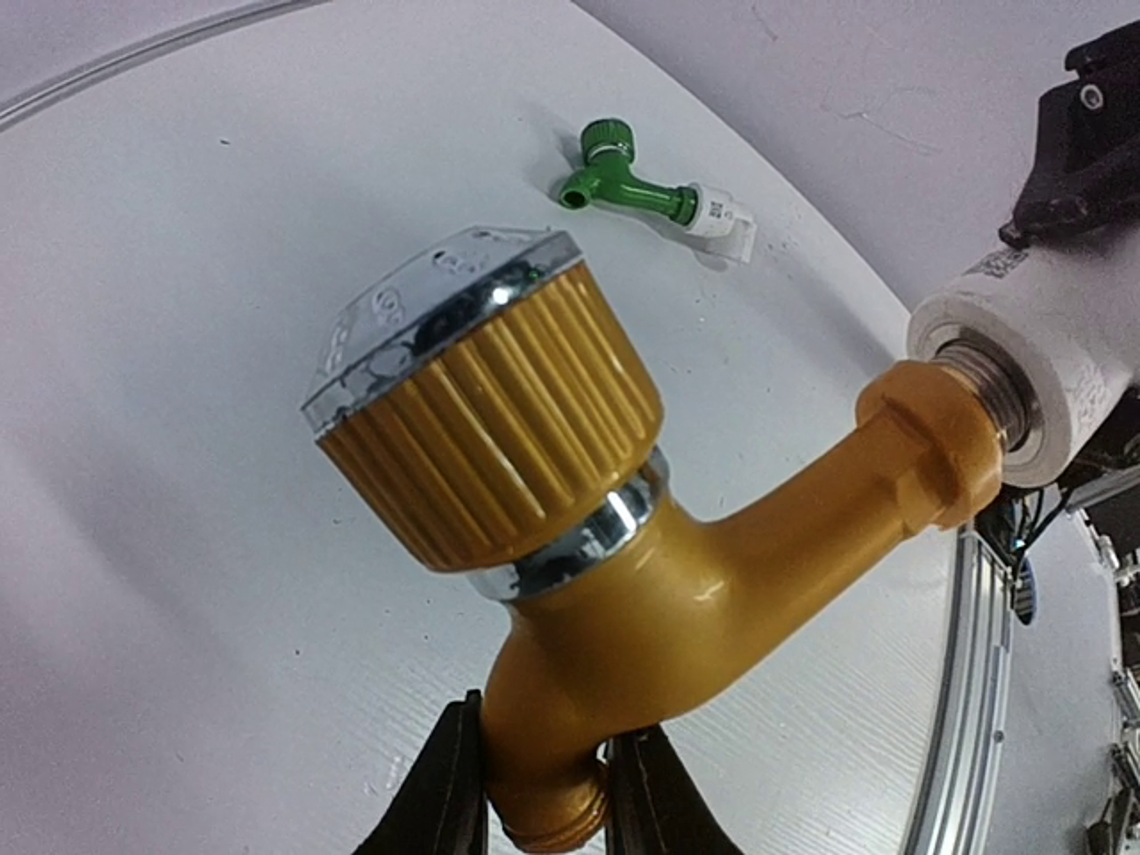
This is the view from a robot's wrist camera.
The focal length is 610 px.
Q: If each object's y is its pixel distance from the top edge of the image, which is nearer zero, the ribbed knob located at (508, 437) or the white fitting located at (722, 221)?
A: the white fitting
Q: Someone named the side of the white fitting that the orange-yellow faucet is on and got it right. Which side did they name, right or left?
A: left
Q: Suppose the ribbed knob leans over sideways onto the white fitting. Which side of the ribbed knob should be propped, right or left, camera's view?
A: right
